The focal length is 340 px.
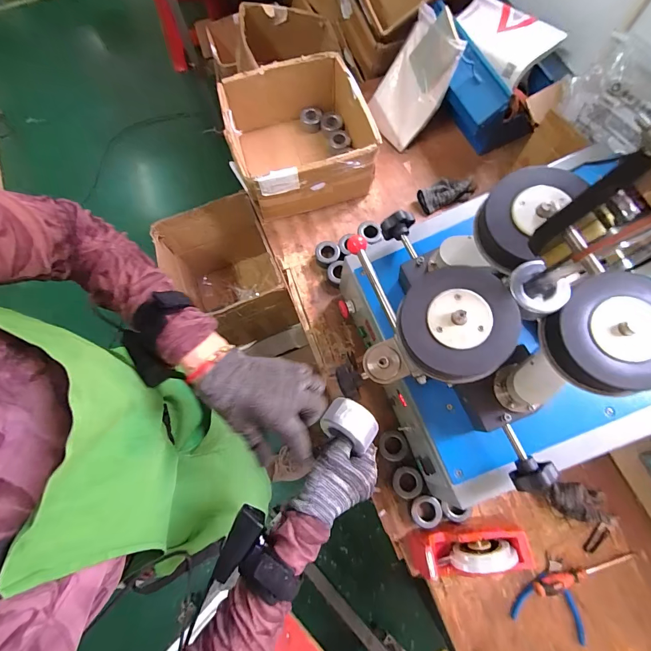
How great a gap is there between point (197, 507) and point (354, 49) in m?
1.279

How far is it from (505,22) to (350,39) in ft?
1.465

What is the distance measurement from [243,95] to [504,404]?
3.363 ft

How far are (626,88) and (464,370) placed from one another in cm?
73.2

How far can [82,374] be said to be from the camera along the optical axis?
254 millimetres

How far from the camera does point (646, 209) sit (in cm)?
31.3

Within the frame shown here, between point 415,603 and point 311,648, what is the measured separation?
2.611 feet

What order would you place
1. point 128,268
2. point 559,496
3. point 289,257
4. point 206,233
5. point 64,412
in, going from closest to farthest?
point 64,412, point 128,268, point 559,496, point 289,257, point 206,233

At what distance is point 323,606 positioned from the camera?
1.207m

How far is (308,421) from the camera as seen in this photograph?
36.2 centimetres

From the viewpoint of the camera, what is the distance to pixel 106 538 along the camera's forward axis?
258 millimetres

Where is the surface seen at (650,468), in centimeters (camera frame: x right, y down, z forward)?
(66.9, 29.4, 70.6)

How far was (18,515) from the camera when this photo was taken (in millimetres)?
222

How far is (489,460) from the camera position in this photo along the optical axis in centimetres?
55.7

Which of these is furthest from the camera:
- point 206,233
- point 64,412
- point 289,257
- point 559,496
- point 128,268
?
point 206,233

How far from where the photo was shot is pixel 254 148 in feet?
3.360

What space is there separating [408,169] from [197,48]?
144.7 cm

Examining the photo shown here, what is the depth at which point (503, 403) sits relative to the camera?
521 mm

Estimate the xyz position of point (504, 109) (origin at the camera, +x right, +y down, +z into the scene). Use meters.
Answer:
(0.433, -0.521, 0.827)

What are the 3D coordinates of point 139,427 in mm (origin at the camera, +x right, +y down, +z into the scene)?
(-187, 103, 345)

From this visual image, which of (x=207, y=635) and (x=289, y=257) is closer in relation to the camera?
(x=207, y=635)

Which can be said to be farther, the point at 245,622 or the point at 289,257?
the point at 289,257

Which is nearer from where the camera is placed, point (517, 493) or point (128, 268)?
point (128, 268)
